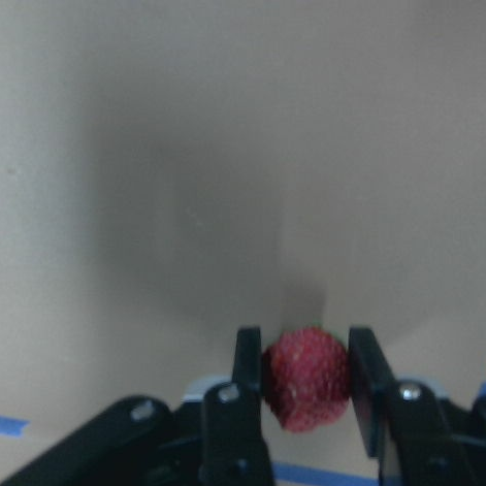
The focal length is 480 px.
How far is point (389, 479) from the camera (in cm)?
10.0
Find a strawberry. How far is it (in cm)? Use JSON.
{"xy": [305, 365], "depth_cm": 15.0}
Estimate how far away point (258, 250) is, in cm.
15.4
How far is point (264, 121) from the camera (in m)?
0.138
